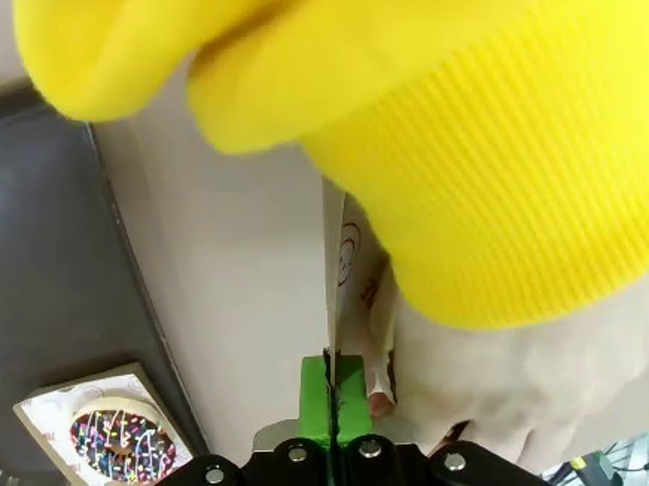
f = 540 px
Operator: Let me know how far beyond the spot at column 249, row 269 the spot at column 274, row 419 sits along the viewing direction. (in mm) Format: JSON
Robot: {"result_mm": 60}
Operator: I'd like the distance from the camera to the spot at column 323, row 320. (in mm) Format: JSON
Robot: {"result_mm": 421}
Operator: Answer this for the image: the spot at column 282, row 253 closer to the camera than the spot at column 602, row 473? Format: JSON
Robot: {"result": true}
